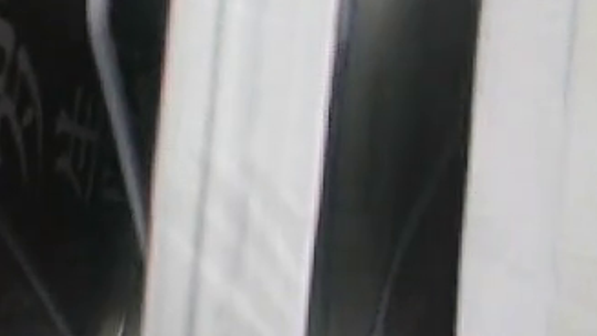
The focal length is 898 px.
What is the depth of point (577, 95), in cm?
31.1
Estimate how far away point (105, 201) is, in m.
0.231
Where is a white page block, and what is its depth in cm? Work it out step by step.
Position in the image: (236, 170)
Endpoints: (150, 237), (313, 250)
Apparent size = √((313 − 150)² + (250 − 237)²) = 164 px
Physical size ≈ 1.6 cm
Depth = focal length × physical size ÷ apparent size = 898 × 1.6 ÷ 164 = 8.8 cm
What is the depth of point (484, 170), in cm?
9.8
